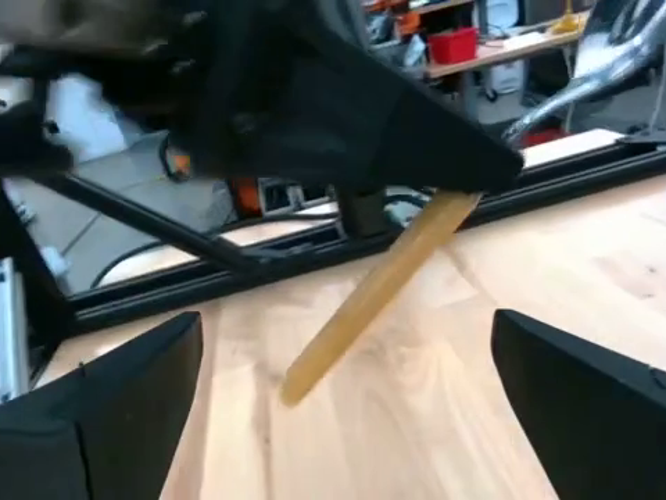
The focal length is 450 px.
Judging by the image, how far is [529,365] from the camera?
93mm

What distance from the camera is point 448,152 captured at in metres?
0.116

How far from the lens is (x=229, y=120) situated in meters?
0.109

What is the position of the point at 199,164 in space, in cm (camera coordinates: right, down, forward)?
(-3.4, -2.1, 11.0)

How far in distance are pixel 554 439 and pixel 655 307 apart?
30.2 centimetres

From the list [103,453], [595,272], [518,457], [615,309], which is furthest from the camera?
[595,272]

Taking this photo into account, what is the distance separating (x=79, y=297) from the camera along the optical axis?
497mm

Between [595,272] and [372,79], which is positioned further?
[595,272]

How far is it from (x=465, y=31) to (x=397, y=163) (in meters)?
2.190

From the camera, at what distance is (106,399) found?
0.206 feet

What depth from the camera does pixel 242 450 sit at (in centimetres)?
28.6

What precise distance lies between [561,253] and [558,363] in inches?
14.18

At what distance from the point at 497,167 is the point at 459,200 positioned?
0.013 m

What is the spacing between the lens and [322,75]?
0.112 meters

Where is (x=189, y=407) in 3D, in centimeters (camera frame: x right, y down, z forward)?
(-3.1, 3.4, 9.4)

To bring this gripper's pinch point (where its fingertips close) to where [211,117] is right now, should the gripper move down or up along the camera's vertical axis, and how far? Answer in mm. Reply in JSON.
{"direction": "up", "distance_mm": 51}

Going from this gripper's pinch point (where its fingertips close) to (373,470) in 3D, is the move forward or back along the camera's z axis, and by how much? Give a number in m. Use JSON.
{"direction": "forward", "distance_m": 0.147}

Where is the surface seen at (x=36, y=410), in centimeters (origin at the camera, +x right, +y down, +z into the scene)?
(-4.0, 2.2, 5.7)

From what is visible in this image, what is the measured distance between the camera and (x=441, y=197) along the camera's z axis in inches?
5.00

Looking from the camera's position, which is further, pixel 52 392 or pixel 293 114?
pixel 293 114

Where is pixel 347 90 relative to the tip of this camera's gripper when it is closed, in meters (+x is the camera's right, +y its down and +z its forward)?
(0.001, -0.059, 0.003)

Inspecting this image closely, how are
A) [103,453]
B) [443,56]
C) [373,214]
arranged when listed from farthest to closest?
[443,56], [373,214], [103,453]

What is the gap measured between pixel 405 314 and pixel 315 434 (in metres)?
0.132

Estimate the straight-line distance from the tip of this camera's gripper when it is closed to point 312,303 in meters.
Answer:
0.315

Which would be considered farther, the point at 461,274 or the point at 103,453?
the point at 461,274

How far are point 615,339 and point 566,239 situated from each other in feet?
0.456

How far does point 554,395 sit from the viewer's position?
8.5cm
